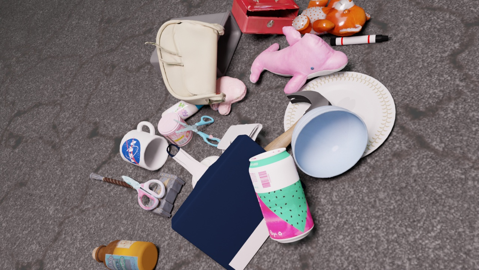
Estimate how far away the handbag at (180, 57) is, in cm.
87.4
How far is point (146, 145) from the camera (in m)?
0.86
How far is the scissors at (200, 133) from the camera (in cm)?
88.4
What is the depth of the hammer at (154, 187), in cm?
90.9
